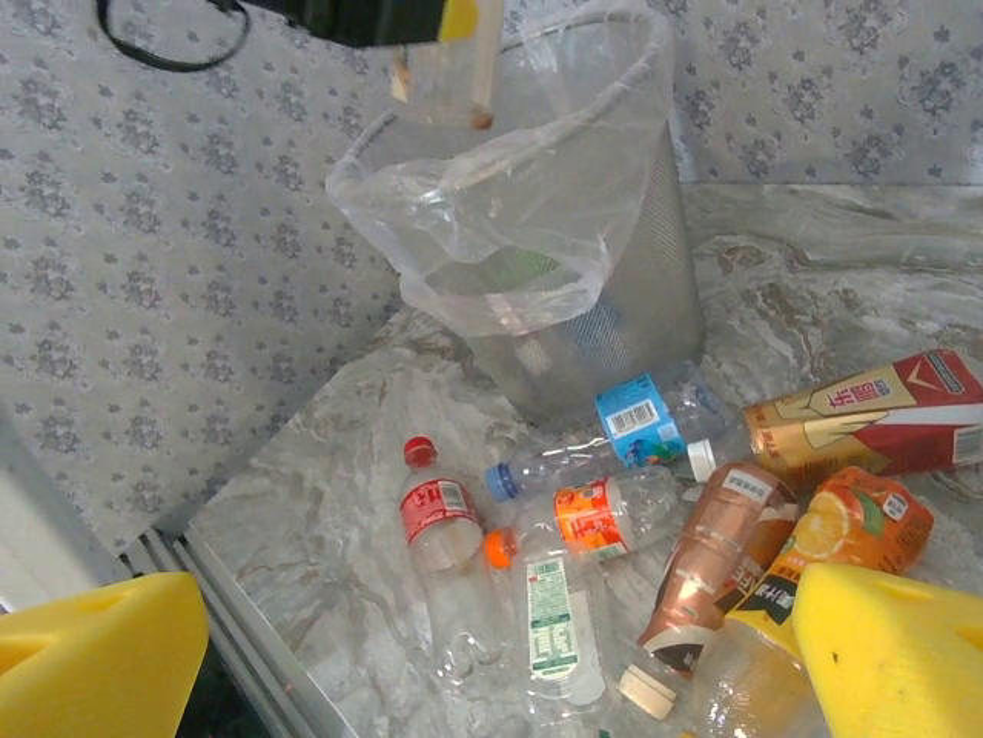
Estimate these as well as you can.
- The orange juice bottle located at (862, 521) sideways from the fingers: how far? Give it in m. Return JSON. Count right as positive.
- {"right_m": 0.211}
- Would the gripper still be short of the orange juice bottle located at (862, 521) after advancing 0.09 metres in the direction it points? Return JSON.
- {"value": true}
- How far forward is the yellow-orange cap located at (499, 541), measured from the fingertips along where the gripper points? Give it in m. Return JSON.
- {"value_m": 0.299}
